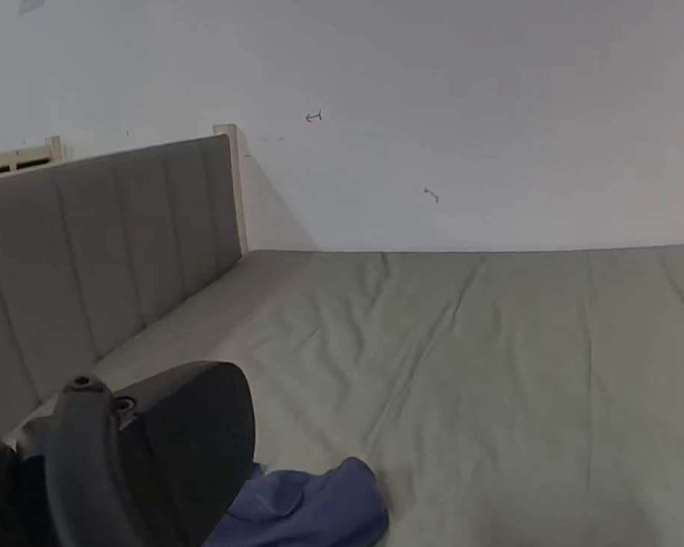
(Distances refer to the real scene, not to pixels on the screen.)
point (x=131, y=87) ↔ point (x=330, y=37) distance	75.2 cm.
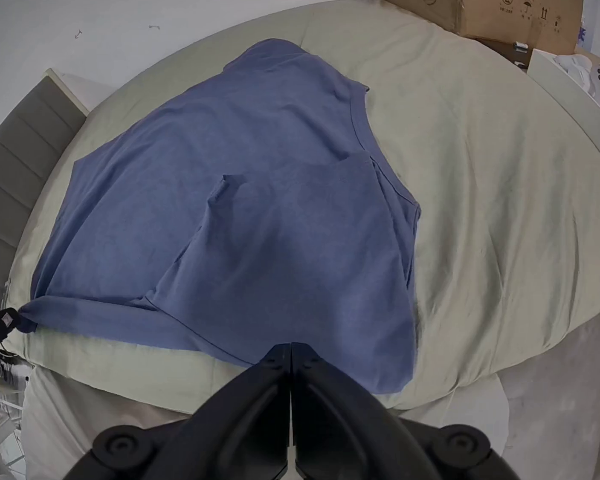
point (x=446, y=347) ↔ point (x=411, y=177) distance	15.3 cm.
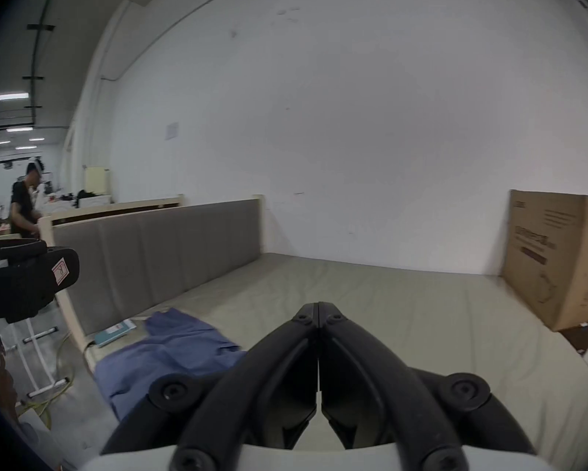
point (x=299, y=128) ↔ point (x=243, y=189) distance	56.5 cm.
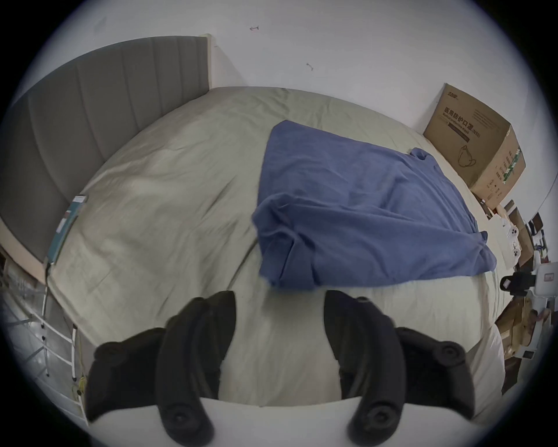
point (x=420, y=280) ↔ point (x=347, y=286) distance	13.2 cm.
